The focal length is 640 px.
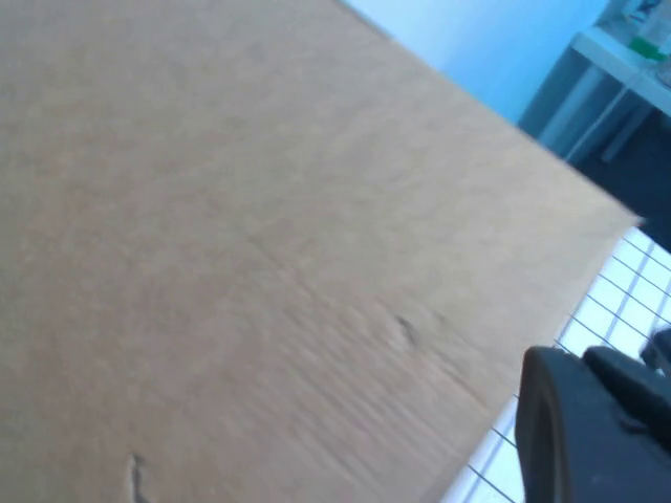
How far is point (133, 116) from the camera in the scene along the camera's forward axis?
9.25 inches

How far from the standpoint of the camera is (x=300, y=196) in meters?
0.240

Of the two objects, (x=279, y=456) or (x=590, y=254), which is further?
(x=590, y=254)

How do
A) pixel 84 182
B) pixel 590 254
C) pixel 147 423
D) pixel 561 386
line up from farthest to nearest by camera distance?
pixel 590 254
pixel 84 182
pixel 147 423
pixel 561 386

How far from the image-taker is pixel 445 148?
283 mm

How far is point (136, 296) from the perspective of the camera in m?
0.190

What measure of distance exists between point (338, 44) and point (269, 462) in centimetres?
20.6

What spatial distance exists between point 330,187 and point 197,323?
3.32 inches

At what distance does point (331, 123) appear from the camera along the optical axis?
272 mm

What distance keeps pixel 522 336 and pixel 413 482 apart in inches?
2.98

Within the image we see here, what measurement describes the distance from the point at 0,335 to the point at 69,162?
6.7 cm

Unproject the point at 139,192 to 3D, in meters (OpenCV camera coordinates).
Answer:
(-0.066, -0.022, 0.214)

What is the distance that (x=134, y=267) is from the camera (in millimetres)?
195

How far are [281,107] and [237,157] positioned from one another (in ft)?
0.128

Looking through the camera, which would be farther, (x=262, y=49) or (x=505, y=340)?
(x=262, y=49)

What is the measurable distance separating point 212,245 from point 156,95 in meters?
0.074

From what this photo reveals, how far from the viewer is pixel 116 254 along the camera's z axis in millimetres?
197

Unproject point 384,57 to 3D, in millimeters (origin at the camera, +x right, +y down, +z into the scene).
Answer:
(22, -97, 310)

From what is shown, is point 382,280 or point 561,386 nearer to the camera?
point 561,386

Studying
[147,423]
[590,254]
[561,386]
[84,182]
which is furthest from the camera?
[590,254]

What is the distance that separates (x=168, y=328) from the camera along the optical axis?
187 mm

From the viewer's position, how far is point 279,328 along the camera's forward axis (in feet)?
0.663

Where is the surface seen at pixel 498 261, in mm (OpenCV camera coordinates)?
(64, 1, 255)
